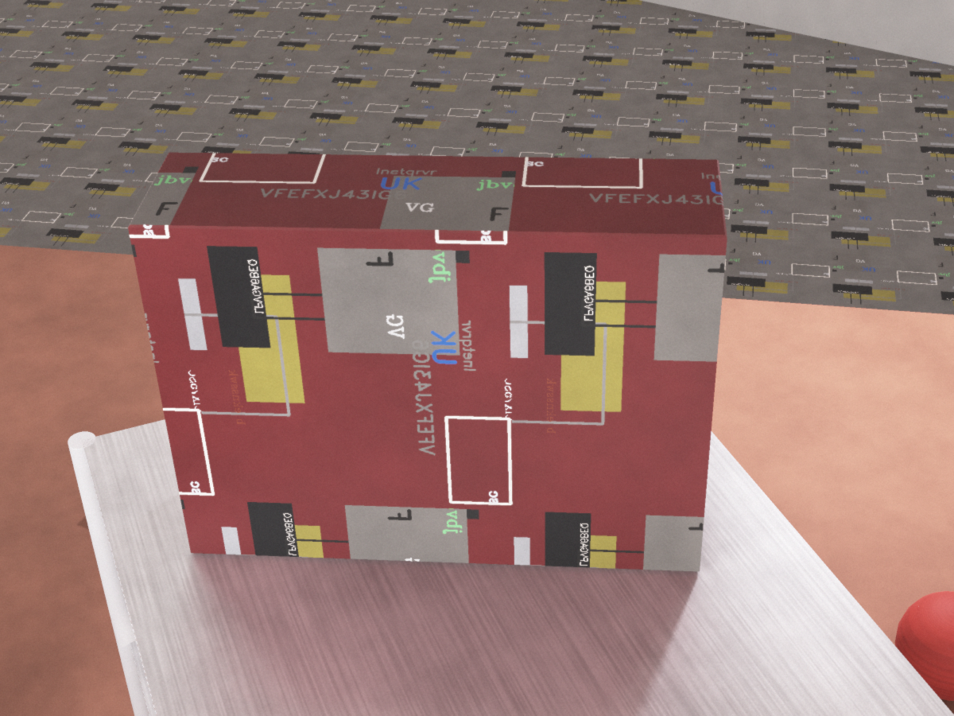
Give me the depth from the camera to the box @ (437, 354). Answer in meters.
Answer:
0.592
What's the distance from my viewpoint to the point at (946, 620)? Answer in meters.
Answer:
0.926
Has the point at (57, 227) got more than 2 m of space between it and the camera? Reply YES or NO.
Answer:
YES
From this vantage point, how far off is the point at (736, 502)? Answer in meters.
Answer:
0.688
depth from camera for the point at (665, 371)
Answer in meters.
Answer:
0.588
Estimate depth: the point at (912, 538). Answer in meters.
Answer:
1.081
